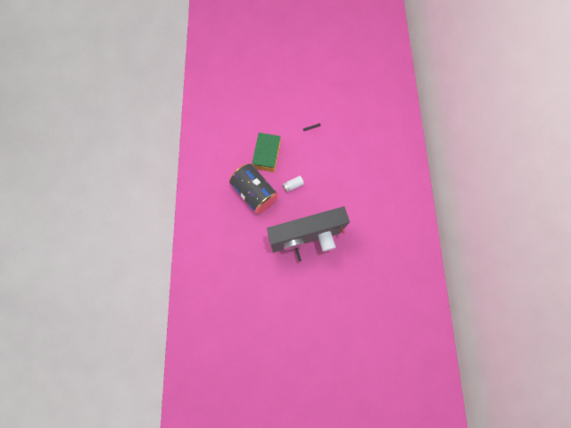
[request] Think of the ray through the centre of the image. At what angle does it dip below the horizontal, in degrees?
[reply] 75
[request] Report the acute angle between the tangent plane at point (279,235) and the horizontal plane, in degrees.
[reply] 1
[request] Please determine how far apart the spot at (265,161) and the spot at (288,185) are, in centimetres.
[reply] 8.6
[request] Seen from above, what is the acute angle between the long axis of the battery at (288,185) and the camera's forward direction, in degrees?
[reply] 60
